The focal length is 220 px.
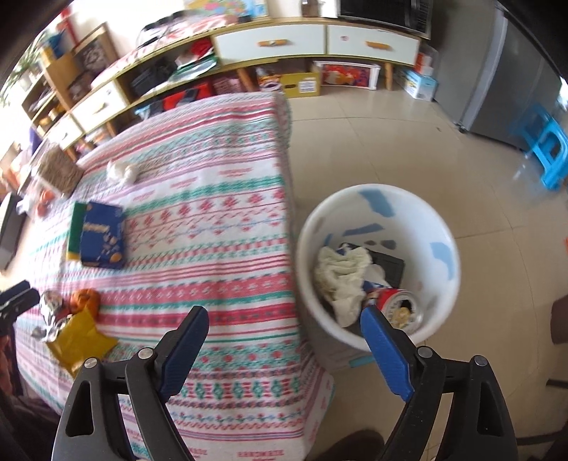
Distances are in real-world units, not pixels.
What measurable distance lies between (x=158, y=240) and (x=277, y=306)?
0.512ft

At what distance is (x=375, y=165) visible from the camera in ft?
2.098

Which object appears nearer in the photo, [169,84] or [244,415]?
[244,415]

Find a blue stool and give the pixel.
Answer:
(549,149)

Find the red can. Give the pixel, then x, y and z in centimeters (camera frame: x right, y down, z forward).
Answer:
(401,309), at (11.5, 5.9, 18.8)

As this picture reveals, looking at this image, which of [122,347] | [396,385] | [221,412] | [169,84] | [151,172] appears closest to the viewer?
[396,385]

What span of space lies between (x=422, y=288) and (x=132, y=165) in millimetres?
454

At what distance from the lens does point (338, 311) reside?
0.220 meters

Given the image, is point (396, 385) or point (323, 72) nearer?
point (396, 385)

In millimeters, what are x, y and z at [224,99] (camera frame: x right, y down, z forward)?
(-116, -285, 331)

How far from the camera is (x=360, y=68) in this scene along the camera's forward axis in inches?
29.92

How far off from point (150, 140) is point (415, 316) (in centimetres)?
47.8

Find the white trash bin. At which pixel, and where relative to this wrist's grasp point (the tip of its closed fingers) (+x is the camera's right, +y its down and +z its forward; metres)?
(444, 227), offset (0.181, -0.062, 0.073)

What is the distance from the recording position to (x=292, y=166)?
0.657m

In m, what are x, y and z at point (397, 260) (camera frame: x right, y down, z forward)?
(0.167, 0.016, 0.296)

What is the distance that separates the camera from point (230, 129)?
0.946 feet

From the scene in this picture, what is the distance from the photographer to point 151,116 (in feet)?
2.563

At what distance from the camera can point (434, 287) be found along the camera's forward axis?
0.221m

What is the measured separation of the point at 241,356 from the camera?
0.171 m

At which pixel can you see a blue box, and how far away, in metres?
(103, 239), 0.190 metres

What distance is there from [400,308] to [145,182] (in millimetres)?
363
